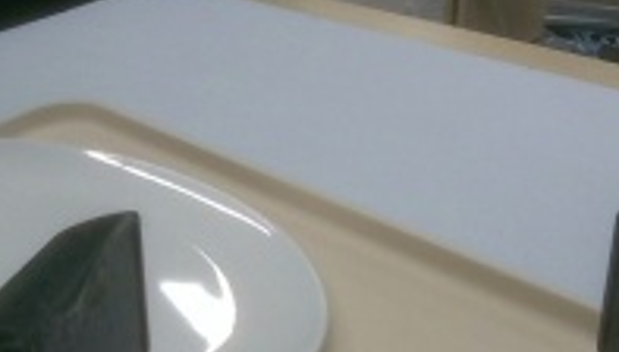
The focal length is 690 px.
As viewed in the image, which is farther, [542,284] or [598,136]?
[598,136]

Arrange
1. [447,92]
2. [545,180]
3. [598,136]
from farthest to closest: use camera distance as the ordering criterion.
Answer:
1. [447,92]
2. [598,136]
3. [545,180]

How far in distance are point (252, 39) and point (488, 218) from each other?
0.904ft

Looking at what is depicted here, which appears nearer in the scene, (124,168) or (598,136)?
(124,168)

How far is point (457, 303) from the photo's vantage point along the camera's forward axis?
279mm

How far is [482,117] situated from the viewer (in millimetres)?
420

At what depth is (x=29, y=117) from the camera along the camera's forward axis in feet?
1.35

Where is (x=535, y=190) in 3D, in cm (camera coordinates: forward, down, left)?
(35.3, 0.8, -11.7)

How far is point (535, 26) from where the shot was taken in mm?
2264

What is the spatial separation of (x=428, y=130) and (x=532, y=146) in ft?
0.20

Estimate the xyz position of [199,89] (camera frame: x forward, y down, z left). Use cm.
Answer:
(46.5, -5.8, 7.4)

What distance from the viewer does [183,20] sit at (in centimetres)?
57.8

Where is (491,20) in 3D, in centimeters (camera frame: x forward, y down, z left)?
(184.8, -41.6, -48.9)

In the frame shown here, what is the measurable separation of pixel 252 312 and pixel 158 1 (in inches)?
16.66

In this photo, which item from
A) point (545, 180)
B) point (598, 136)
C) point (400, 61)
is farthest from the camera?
point (400, 61)

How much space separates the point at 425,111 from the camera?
42.7cm

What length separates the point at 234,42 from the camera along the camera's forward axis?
0.53 metres

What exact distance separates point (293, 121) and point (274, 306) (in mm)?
173

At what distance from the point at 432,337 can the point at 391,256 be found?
0.05 metres

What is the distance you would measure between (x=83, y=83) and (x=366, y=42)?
0.21 meters

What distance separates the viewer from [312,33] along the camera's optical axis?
0.55 metres

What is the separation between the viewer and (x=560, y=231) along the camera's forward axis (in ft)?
1.06

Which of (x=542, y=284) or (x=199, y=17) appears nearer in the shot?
(x=542, y=284)
